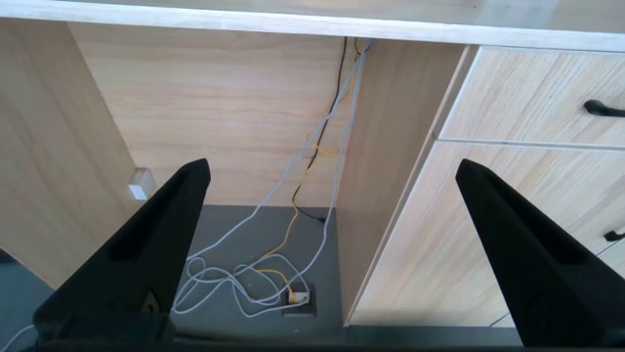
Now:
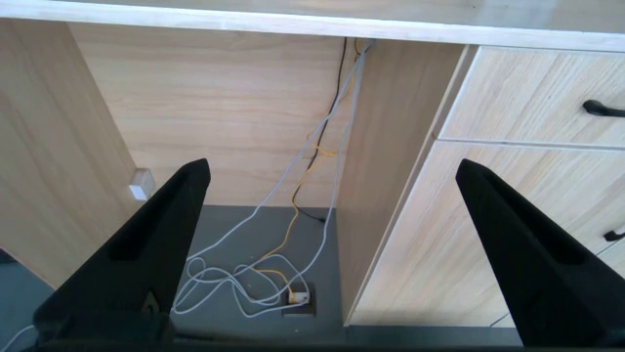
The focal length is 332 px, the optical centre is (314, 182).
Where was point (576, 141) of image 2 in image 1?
[577, 141]
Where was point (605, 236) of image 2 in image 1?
[606, 236]
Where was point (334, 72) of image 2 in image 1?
[334, 72]
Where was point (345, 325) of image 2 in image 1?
[345, 325]
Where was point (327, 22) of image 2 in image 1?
[328, 22]
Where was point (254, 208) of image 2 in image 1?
[254, 208]
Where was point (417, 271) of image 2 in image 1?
[417, 271]
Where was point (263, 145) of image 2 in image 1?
[263, 145]
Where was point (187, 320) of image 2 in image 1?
[187, 320]
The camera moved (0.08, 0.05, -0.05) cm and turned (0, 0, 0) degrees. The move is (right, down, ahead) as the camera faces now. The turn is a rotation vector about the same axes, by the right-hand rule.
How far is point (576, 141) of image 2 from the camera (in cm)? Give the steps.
Same point in image 1: (577, 141)
Lens distortion: small
Without the rotation = (577, 141) rotated by (0, 0, 0) degrees = (577, 141)
Parallax in x = 577 - 576 = 1 px, too small to triangulate
Depth by eye: about 41.9 cm
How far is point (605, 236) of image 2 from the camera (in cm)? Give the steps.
Same point in image 1: (606, 236)
Lens distortion: small
Without the rotation = (606, 236) rotated by (0, 0, 0) degrees = (606, 236)
Parallax in x = 606 - 605 = 1 px, too small to triangulate
Depth by eye: about 59.3 cm
